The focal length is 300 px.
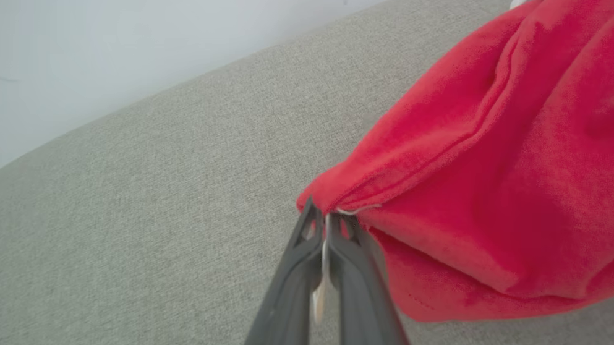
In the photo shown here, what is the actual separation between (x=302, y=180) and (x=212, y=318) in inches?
3.31

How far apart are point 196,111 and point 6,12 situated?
0.282m

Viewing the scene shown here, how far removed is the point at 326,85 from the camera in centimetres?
22.0

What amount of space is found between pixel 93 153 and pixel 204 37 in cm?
22.9

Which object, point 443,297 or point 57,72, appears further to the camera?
point 57,72

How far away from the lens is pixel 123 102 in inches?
17.61

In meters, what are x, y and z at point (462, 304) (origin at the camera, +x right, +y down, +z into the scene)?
(0.065, 0.055, 0.122)

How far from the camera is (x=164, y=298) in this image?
16.1cm

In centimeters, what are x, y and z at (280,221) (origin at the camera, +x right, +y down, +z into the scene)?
(-1.5, 2.7, 16.6)

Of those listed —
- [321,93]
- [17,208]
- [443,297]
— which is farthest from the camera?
[17,208]

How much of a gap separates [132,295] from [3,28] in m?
0.377

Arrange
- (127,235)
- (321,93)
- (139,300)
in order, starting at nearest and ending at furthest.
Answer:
(139,300) → (127,235) → (321,93)

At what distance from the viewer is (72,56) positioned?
1.243 ft

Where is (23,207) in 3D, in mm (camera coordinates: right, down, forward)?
(-228, 28, 244)

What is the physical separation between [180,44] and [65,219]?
279 mm

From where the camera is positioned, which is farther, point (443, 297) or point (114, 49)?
point (114, 49)

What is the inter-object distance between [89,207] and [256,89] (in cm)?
14.8

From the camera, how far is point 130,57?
0.400 meters

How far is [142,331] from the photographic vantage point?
6.11 inches

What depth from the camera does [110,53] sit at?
1.280ft

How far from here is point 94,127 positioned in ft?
0.956

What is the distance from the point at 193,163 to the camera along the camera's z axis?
0.688ft

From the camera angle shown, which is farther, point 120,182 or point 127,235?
point 120,182
